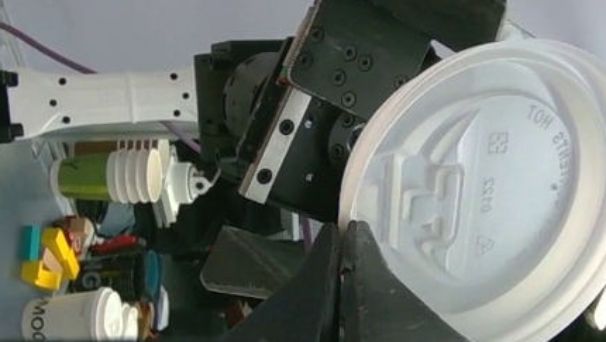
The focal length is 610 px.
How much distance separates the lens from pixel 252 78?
12.16 inches

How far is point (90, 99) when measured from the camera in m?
0.586

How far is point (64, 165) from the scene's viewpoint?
101.6cm

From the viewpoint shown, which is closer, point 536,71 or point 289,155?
point 536,71

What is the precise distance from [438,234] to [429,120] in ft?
0.112

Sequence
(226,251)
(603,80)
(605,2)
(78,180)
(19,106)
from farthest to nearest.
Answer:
(78,180) → (605,2) → (19,106) → (226,251) → (603,80)

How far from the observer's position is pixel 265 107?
23.2 centimetres

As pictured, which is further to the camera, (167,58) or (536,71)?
(167,58)

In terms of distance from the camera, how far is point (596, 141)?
0.169 m

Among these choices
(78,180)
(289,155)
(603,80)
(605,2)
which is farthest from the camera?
(78,180)

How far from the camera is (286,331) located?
8.1 cm

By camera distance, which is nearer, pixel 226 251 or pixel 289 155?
pixel 226 251

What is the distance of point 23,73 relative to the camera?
0.575 m

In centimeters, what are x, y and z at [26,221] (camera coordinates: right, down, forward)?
(-40.9, 7.5, 93.1)

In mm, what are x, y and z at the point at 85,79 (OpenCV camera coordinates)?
(-205, -87, 586)

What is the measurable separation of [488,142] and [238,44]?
0.722 feet

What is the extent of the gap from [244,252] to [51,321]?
792mm

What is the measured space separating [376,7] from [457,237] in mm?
95

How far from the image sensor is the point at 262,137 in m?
0.234

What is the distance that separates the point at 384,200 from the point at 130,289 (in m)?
1.022

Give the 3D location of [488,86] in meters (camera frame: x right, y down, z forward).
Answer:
(0.049, -0.022, 0.158)

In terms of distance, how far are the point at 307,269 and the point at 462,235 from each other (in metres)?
0.078

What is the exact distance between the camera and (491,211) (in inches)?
6.83
